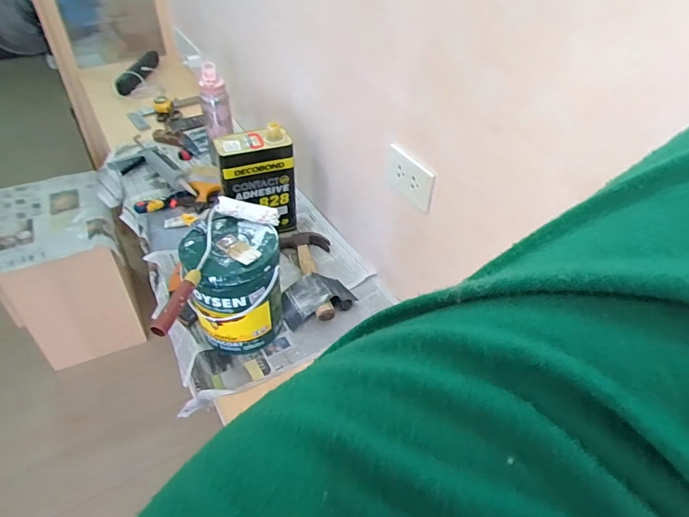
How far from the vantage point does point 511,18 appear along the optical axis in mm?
529

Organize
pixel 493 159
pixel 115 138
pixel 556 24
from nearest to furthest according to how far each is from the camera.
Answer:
pixel 556 24 → pixel 493 159 → pixel 115 138

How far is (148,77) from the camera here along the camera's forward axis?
1.615 meters

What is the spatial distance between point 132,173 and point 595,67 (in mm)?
1119

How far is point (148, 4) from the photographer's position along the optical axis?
1743 mm

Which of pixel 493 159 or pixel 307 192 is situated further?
pixel 307 192

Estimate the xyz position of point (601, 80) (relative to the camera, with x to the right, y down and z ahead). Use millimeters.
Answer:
(253, -176, 461)

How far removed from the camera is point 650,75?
422 mm

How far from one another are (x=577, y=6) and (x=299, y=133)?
0.749 m

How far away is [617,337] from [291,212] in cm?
106.4

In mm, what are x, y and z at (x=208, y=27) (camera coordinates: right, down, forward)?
(-401, -682, 1381)

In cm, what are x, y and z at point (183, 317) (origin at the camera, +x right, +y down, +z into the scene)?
(-30.7, 11.3, 89.1)

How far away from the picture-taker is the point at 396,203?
0.858m

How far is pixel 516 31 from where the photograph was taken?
1.737ft

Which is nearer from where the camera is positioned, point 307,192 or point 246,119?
point 307,192

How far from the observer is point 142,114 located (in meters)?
1.461

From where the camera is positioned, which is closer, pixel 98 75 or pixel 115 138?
pixel 115 138

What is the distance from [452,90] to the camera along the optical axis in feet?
2.073

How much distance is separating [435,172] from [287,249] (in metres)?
0.433

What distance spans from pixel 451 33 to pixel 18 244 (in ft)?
4.247

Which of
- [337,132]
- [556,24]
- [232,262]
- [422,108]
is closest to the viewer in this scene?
[556,24]

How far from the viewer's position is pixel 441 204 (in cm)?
76.2

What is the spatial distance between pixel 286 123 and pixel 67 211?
82.2 centimetres
